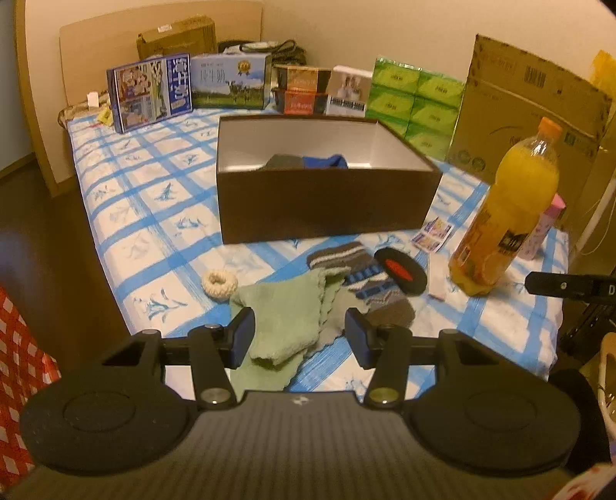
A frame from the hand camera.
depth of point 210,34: 122.0 cm
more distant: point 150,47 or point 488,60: point 150,47
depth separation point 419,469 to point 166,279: 31.5 cm
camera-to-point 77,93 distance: 100.5 cm
